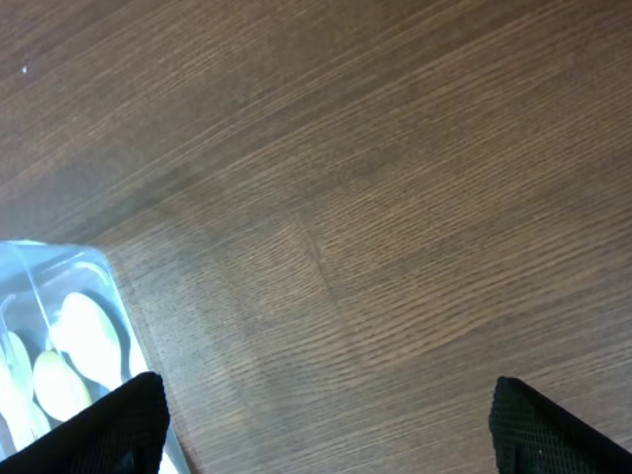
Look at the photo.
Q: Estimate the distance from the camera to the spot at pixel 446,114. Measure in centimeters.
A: about 24.2 centimetres
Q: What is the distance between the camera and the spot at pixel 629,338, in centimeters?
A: about 22.0 centimetres
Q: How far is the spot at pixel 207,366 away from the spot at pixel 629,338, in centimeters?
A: about 23.3 centimetres
